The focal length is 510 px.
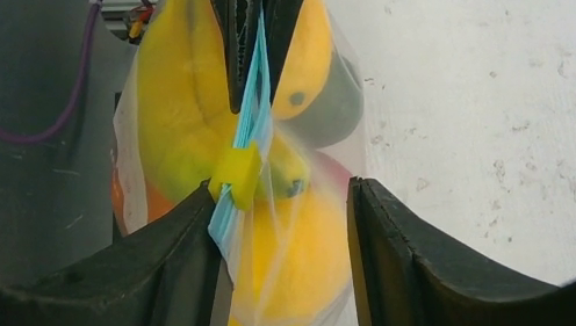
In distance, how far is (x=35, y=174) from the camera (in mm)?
458

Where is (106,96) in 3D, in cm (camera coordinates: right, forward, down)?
(-17.1, 47.8, -6.3)

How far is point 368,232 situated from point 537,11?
1.696 ft

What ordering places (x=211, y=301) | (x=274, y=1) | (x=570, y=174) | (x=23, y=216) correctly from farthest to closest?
1. (x=570, y=174)
2. (x=23, y=216)
3. (x=274, y=1)
4. (x=211, y=301)

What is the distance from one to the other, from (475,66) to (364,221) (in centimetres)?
43.8

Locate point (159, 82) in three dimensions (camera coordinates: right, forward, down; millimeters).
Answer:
(-52, 205, -33)

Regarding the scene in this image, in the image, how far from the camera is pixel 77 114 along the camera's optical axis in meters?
0.472

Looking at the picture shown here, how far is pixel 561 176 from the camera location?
1.593 ft

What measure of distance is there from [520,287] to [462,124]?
449 mm

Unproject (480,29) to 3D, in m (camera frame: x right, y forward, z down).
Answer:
(0.205, 0.520, -0.142)

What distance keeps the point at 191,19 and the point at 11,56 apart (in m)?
0.367

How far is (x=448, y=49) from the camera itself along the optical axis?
1.681ft

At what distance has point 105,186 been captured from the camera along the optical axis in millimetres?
458

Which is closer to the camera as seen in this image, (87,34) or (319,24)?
(319,24)

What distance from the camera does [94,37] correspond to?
491 mm

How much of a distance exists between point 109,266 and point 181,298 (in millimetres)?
13

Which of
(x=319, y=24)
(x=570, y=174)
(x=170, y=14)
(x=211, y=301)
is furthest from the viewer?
(x=570, y=174)

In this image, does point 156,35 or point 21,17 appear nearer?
point 156,35

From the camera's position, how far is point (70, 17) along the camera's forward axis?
0.494 meters

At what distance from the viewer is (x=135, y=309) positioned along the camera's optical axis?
0.060 metres

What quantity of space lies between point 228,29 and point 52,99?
0.381 metres

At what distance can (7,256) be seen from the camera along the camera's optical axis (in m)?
0.442

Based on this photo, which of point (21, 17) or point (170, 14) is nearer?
point (170, 14)
